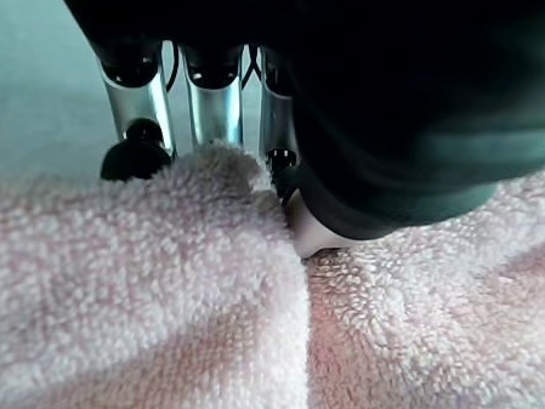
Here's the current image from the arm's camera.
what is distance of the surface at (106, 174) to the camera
Around 13.6 cm.
